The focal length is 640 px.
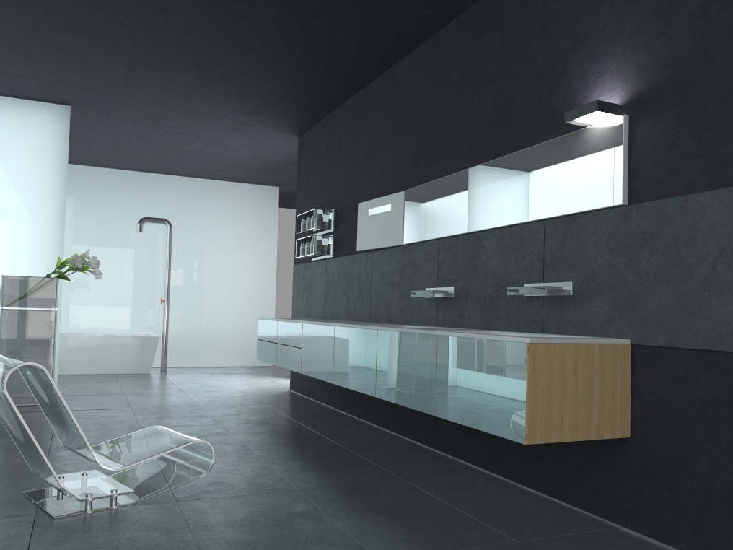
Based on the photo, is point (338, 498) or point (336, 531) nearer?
point (336, 531)

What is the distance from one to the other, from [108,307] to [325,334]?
7.45m

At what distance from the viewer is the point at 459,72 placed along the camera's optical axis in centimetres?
554

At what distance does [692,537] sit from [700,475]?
0.33m

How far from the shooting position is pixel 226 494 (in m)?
4.08

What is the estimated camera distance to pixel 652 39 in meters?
3.65

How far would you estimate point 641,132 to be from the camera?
12.1 ft

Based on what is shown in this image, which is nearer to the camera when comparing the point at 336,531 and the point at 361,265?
the point at 336,531

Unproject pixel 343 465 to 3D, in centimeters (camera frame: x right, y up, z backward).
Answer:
(-18, -148, -492)

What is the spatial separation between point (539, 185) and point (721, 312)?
63.6 inches

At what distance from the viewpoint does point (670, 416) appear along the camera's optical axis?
3.39 meters

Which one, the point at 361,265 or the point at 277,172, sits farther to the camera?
the point at 277,172

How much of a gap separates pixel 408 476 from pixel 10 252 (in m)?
6.14

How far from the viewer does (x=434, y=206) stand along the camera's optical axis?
5.74 m

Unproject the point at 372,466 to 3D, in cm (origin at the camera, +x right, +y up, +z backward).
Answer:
(5, -148, -493)

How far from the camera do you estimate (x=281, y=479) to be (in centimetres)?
447

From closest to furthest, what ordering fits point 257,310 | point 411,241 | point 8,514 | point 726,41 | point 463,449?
point 726,41 → point 8,514 → point 463,449 → point 411,241 → point 257,310

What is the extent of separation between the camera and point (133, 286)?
12248 mm

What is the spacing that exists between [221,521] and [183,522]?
20 centimetres

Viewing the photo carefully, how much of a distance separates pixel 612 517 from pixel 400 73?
15.2 feet

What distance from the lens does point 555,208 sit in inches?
168

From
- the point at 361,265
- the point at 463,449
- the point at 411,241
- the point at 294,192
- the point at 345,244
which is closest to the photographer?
the point at 463,449

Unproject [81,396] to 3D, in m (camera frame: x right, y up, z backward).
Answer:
(-3.66, -1.56, -8.20)
